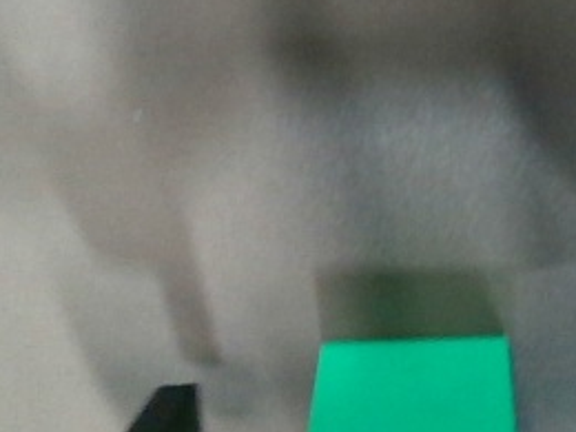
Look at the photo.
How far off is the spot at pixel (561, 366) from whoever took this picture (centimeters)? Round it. roughly 17 cm
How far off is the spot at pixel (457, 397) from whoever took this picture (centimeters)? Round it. roughly 15 cm
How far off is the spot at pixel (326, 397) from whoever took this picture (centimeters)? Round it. roughly 15 cm
